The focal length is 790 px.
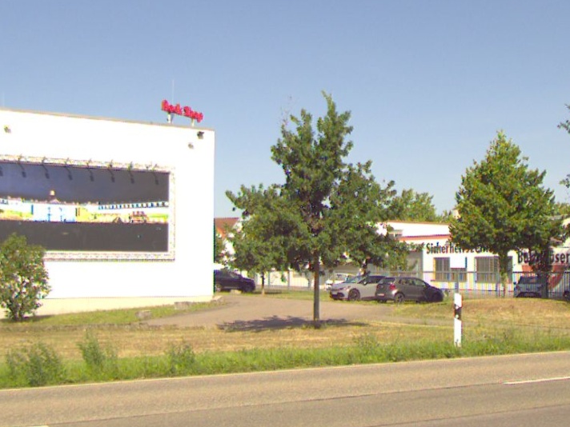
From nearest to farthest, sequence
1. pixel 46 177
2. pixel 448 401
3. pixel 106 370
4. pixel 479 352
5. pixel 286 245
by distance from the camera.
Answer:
pixel 448 401
pixel 106 370
pixel 479 352
pixel 286 245
pixel 46 177

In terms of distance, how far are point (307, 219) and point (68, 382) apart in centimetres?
1308

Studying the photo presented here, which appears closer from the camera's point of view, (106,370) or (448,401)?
(448,401)

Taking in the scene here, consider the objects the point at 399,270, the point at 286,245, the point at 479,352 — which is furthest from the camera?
the point at 399,270

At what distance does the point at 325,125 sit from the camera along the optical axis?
22477 millimetres

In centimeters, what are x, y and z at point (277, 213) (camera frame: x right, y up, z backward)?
(-22, 1, -2190)

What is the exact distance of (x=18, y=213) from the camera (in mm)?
35930

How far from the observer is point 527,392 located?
8717 millimetres

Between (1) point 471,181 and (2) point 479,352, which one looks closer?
(2) point 479,352

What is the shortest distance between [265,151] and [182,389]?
1485 cm

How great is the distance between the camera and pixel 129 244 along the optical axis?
38.4 meters

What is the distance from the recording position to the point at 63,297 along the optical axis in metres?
36.8

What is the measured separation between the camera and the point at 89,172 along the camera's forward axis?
37.7m

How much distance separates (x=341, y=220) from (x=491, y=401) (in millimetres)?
14384

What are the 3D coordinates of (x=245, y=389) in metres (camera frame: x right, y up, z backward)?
(-0.47, -2.01, -9.30)

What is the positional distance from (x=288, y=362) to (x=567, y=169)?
26.9 meters

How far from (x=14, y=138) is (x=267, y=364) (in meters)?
27.4

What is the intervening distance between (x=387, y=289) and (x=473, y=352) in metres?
27.0

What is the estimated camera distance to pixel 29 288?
31.0m

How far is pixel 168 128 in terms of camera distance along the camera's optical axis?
3974cm

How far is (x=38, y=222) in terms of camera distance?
36479mm

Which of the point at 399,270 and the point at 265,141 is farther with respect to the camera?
the point at 399,270

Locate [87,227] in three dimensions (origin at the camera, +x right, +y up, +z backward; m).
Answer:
(-9.32, -0.65, -37.45)
